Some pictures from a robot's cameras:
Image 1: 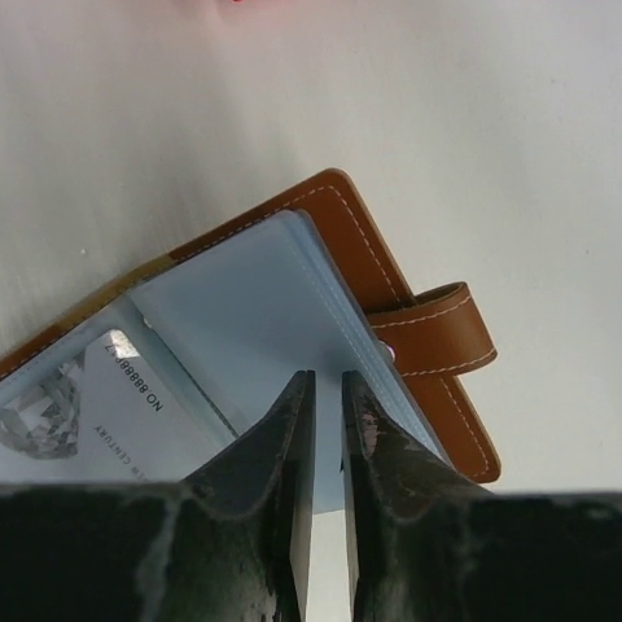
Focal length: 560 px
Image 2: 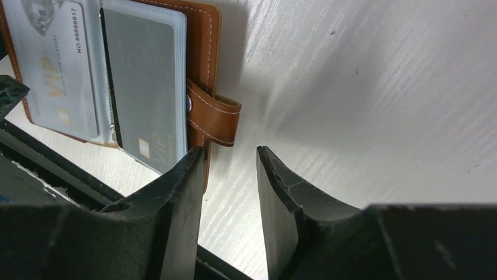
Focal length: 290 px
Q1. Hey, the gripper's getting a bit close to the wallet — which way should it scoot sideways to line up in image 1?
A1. left

